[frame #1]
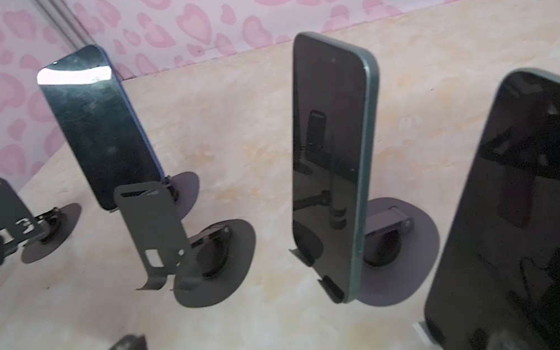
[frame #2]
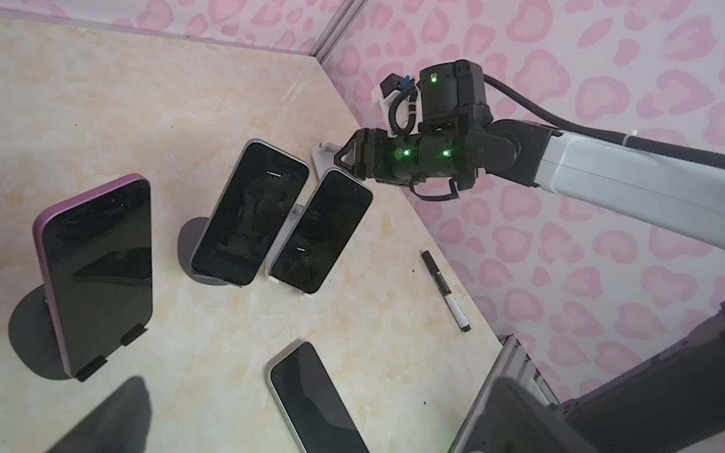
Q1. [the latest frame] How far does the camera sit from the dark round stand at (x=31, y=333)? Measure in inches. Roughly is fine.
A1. 11 in

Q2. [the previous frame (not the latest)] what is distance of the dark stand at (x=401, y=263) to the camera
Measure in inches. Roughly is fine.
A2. 11 in

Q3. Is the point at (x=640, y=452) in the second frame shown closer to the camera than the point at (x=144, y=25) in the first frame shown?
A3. yep

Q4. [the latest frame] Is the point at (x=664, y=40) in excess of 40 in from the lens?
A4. nope

